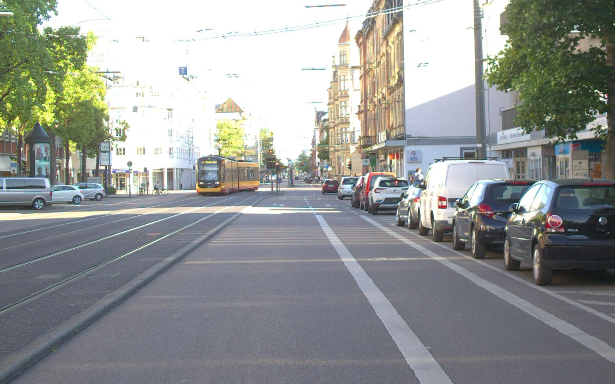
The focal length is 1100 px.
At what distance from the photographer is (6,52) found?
208 ft

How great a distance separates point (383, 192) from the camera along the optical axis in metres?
44.6

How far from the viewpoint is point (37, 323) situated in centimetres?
1163

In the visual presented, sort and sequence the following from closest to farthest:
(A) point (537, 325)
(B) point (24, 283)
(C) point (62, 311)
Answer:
1. (A) point (537, 325)
2. (C) point (62, 311)
3. (B) point (24, 283)

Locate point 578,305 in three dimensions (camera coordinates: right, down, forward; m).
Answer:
(3.29, 1.41, 13.21)

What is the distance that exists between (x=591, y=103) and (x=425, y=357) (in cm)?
2168

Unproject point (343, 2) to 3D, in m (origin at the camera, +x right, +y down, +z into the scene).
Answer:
(1.52, -7.29, 43.40)

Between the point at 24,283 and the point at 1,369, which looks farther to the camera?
the point at 24,283

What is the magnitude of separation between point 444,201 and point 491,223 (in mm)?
6091

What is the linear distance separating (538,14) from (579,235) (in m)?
16.6

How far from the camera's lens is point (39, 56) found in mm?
67113

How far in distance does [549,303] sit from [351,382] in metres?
5.62

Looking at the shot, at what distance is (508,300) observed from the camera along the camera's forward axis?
13.9 metres

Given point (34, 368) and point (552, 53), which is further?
point (552, 53)

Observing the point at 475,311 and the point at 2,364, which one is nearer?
the point at 2,364

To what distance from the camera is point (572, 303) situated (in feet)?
44.1

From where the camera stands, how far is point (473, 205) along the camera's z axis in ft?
72.5

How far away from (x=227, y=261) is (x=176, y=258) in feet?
3.21

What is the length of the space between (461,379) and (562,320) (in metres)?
3.66

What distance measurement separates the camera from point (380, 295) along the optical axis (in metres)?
14.5

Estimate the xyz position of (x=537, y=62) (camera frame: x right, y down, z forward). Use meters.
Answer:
(7.03, -3.80, 33.29)

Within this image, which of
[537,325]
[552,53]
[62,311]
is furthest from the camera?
[552,53]

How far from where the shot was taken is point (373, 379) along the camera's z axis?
28.6ft
